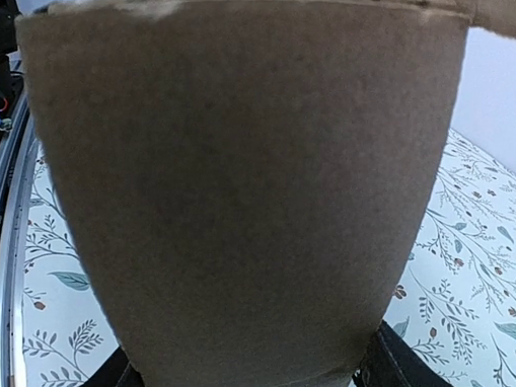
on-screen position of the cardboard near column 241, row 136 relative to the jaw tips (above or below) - above
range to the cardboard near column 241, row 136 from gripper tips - 2.9 inches
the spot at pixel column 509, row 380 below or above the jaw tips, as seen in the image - below
